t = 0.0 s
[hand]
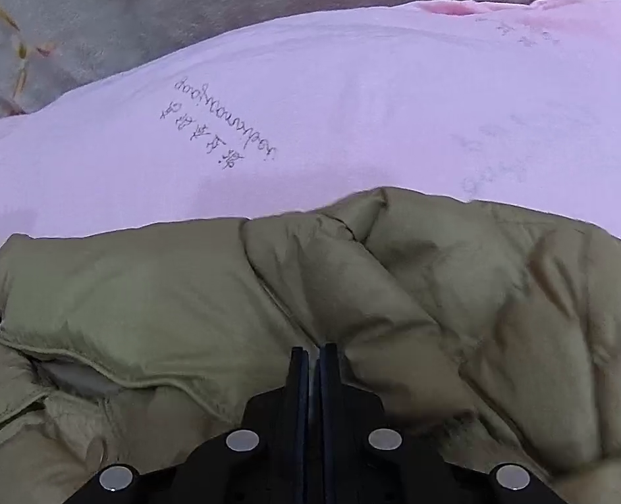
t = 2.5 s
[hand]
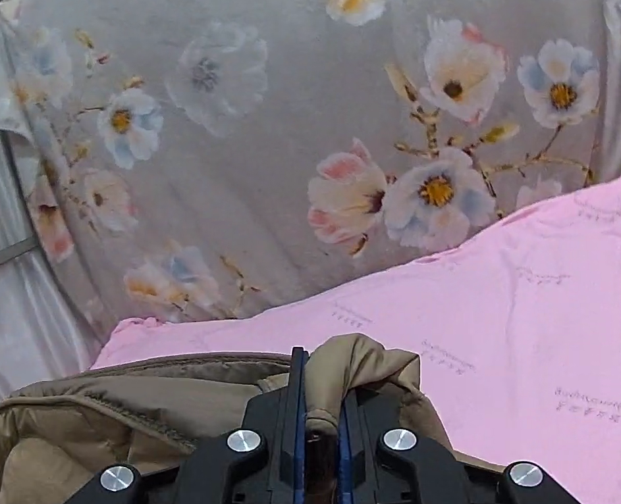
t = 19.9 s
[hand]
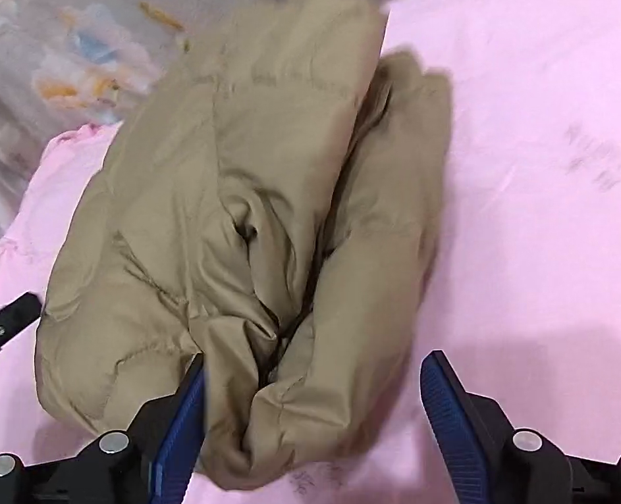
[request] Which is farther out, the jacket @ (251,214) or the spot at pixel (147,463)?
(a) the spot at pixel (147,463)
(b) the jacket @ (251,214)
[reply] b
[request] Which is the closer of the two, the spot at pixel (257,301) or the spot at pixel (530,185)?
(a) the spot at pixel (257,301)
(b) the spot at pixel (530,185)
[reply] a
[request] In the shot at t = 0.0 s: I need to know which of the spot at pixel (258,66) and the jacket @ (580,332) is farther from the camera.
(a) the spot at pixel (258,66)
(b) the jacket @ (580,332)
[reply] a
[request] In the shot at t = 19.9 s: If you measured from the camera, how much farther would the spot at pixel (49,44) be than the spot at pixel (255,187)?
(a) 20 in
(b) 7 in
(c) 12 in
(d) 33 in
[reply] c
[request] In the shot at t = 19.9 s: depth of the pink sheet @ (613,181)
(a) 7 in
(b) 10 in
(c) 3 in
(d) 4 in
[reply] a
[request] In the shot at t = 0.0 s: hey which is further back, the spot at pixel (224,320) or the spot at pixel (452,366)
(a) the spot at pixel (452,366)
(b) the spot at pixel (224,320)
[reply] b
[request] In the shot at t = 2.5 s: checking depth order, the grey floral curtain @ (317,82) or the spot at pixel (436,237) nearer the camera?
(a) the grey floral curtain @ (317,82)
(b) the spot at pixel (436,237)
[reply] a
